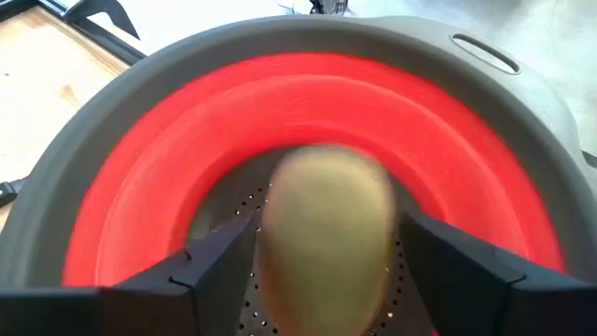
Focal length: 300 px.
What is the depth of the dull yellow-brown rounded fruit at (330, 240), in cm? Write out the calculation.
Real size ≈ 4.2 cm
Edges: (259, 239), (392, 242)
Apparent size = √((392 - 259)² + (242 - 239)²) = 133 px
Depth = focal length × real size / apparent size = 300 × 4.2 / 133 = 9.5 cm
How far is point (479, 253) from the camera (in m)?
0.07
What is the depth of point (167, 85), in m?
0.13
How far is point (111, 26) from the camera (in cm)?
45.9
